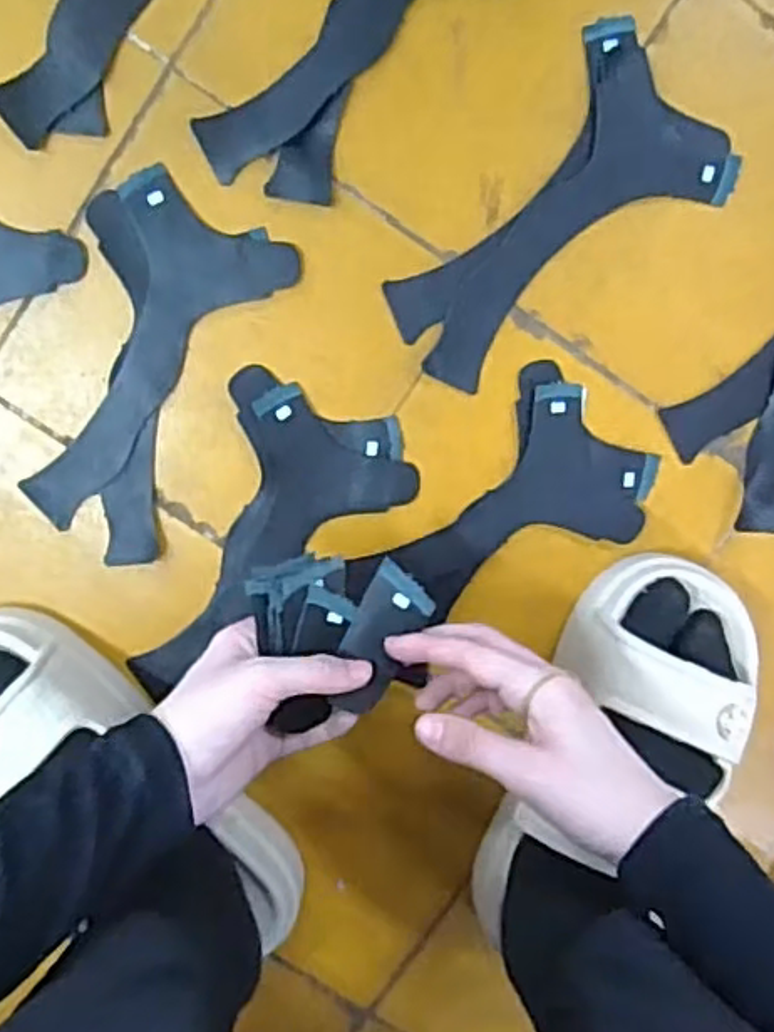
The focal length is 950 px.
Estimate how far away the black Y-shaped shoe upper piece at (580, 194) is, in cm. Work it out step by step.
Edges: (425, 373), (722, 131)
Physical size: about 20.9 cm
Apparent size = sqrt((722 - 425)^2 + (373 - 131)^2) = 383 px
Distance = focal length * physical size / apparent size = 950 * 20.9 / 383 = 51.8 cm
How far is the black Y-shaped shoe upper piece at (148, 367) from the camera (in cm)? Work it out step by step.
Edges: (206, 222), (53, 525)
Physical size: about 18.7 cm
Apparent size = sqrt((206 - 53)^2 + (525 - 222)^2) = 339 px
Distance = focal length * physical size / apparent size = 950 * 18.7 / 339 = 52.4 cm
